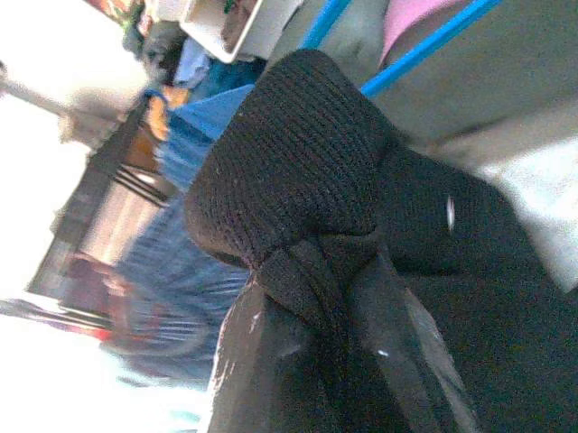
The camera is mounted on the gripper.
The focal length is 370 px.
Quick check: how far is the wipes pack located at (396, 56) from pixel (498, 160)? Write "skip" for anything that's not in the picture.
skip
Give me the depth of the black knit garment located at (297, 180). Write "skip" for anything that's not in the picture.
Around 2.4 inches.
